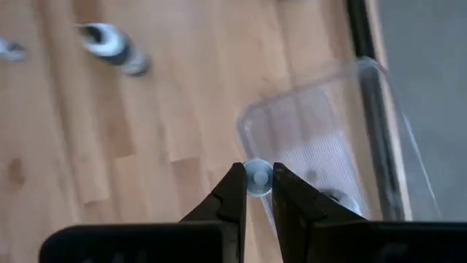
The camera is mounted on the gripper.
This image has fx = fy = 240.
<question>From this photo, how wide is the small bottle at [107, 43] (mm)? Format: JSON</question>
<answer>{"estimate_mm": 33}</answer>
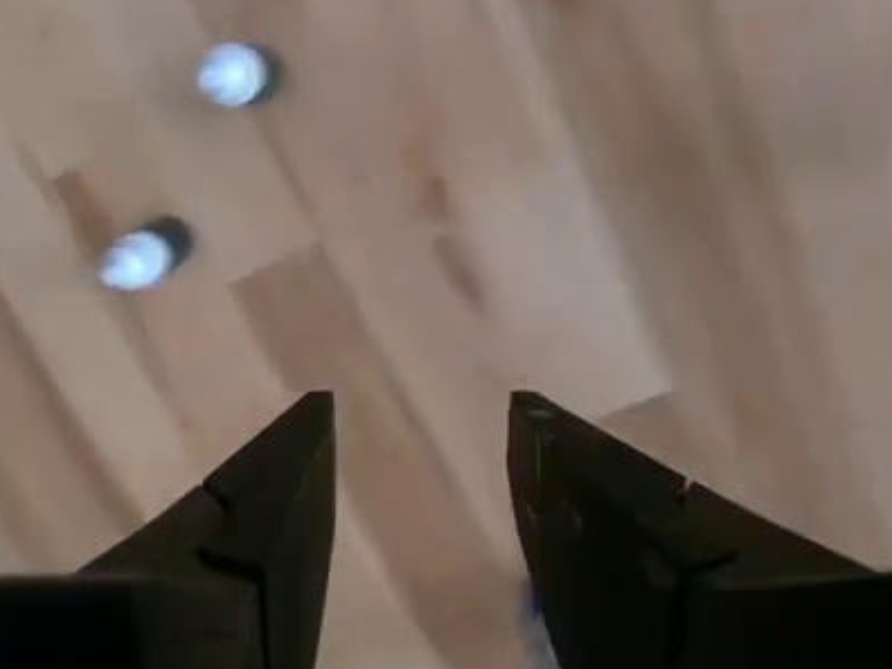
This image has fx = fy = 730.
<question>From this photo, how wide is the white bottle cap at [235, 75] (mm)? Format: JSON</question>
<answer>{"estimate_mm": 21}</answer>
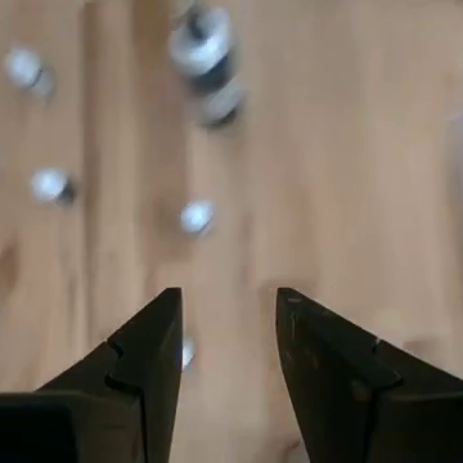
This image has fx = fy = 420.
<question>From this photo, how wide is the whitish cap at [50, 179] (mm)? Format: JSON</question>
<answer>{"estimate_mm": 25}</answer>
